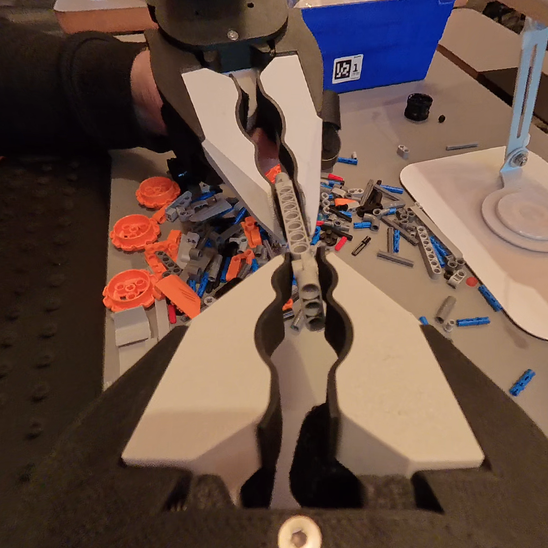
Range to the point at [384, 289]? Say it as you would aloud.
Two hundred eighty millimetres

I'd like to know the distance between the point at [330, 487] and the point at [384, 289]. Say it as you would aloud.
One hundred forty-nine millimetres

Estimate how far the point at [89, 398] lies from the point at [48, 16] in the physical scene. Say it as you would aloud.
Three thousand six hundred ninety-three millimetres

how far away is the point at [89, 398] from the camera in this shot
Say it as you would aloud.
Two hundred twenty-six millimetres

